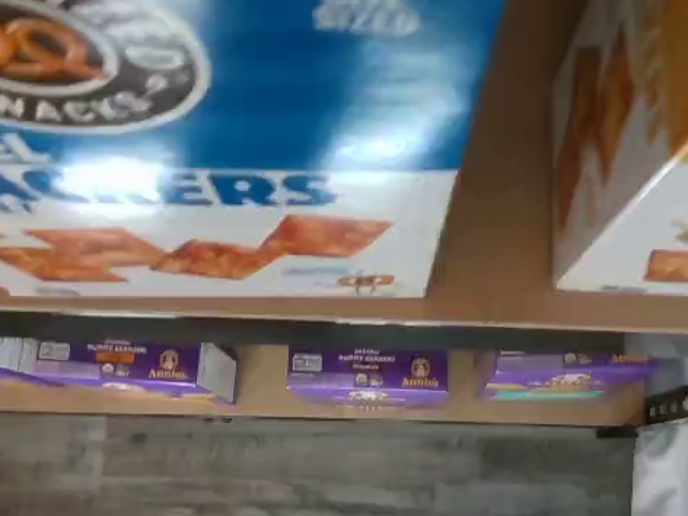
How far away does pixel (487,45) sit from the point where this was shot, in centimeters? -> ~12.4 cm
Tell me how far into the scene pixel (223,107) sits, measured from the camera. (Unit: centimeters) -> ~15.0 cm
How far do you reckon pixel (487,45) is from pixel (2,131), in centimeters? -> ~9.2 cm
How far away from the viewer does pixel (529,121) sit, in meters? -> ~0.315 m
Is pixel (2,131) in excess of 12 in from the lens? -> no
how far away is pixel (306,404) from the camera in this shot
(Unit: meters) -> ~0.939 m
